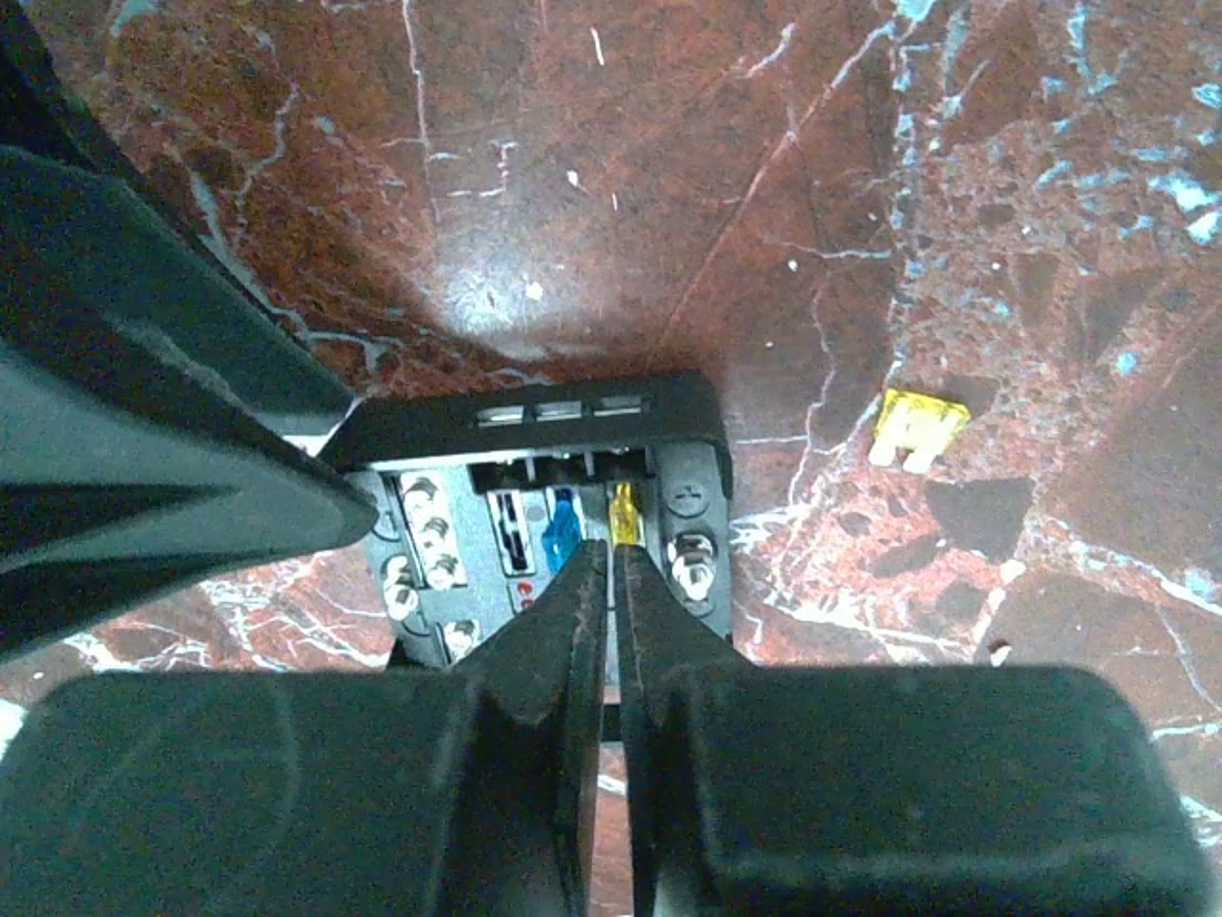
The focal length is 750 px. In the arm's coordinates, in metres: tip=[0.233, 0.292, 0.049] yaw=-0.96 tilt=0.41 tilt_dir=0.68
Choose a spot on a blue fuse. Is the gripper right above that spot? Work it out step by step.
Blue fuse: at (562, 535)
Spot straight below the gripper: (590, 526)
Gap right in the picture ≈ -0.006 m
Gap up in the picture ≈ 0.000 m
Picture right, in the arm's axes = (cos(yaw), sin(yaw)) = (cos(-0.96), sin(-0.96)) = (0.574, -0.819)
Picture up, in the arm's axes = (-sin(yaw), cos(yaw)) = (0.819, 0.574)
Move = gap right × picture right + gap up × picture up = -0.006 × (0.574, -0.819) + 0.000 × (0.819, 0.574) = (-0.003, 0.005) m
Goal = tip + move = (0.233, 0.292) + (-0.003, 0.005) = (0.230, 0.297) m
Distance to move = √((-0.003)² + 0.005²) = 0.006 m
Lined up (within 0.02 m)? 0.006 < 0.02, so yes
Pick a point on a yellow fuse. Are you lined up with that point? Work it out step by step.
Yellow fuse: at (919, 425)
Spot straight below the gripper: (590, 526)
Gap right in the picture ≈ 0.074 m
Gap up in the picture ≈ 0.014 m
Picture right, in the arm's axes = (cos(yaw), sin(yaw)) = (cos(-0.96), sin(-0.96)) = (0.574, -0.819)
Picture up, in the arm's axes = (-sin(yaw), cos(yaw)) = (0.819, 0.574)
Move = gap right × picture right + gap up × picture up = 0.074 × (0.574, -0.819) + 0.014 × (0.819, 0.574) = (0.054, -0.053) m
Goal = tip + move = (0.233, 0.292) + (0.054, -0.053) = (0.287, 0.239) m
Distance to move = √(0.054² + (-0.053)²) = 0.076 m
Lined up (within 0.02 m)? 0.076 ≥ 0.02, so no
